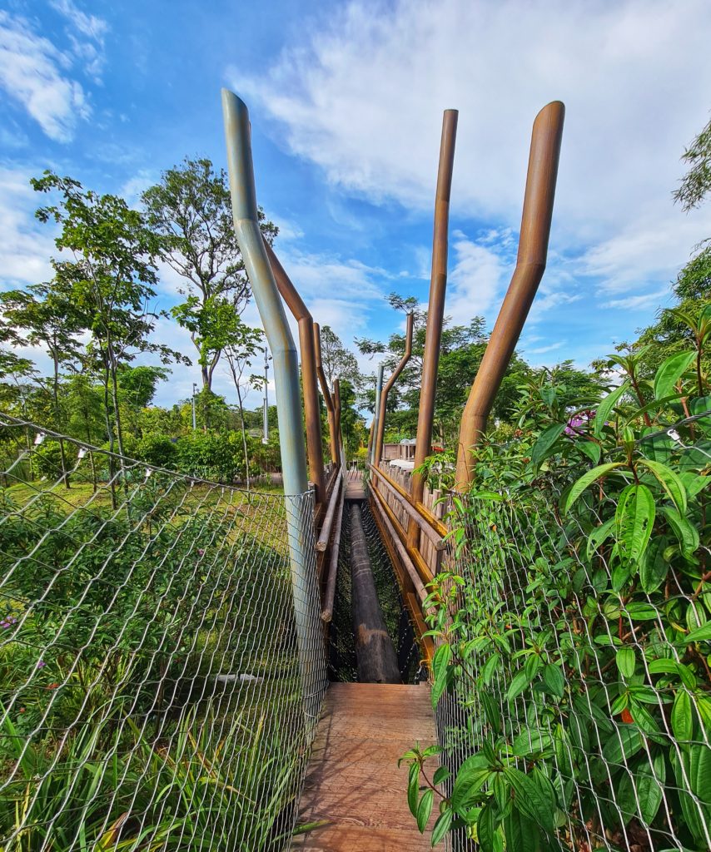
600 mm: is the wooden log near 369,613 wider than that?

no

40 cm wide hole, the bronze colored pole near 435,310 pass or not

yes

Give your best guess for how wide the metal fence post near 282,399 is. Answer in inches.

5.8 in

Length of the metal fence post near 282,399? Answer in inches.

167.3 in

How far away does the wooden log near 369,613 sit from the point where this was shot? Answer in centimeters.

469.0 cm

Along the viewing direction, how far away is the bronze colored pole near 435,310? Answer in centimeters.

494.2 cm

